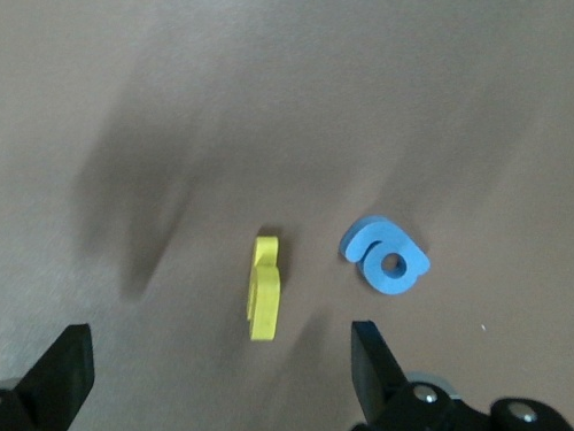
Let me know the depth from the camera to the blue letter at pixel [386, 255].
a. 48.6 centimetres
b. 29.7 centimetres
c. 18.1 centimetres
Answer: c.
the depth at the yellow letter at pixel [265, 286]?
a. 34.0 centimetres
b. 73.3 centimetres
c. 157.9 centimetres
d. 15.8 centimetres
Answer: d.
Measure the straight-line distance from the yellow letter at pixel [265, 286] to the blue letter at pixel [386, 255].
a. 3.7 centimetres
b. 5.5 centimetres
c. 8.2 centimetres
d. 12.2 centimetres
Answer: b.
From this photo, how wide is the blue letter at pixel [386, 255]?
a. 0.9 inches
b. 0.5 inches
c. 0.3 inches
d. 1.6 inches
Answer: a.
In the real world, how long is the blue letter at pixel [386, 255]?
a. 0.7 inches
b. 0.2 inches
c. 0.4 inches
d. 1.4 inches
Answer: d.
